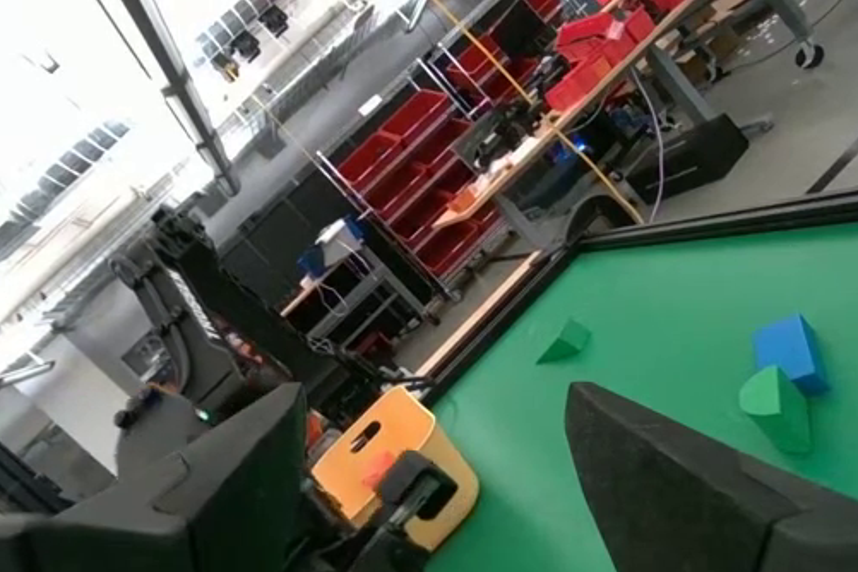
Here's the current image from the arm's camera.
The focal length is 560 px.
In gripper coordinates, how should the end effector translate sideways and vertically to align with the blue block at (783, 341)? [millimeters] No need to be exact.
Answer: 234 right, 81 down
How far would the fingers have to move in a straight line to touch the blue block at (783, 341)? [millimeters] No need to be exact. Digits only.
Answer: 325
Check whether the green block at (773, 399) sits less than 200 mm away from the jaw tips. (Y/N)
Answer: N
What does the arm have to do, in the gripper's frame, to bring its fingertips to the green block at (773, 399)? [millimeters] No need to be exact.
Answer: 194 right, 90 down, 156 forward
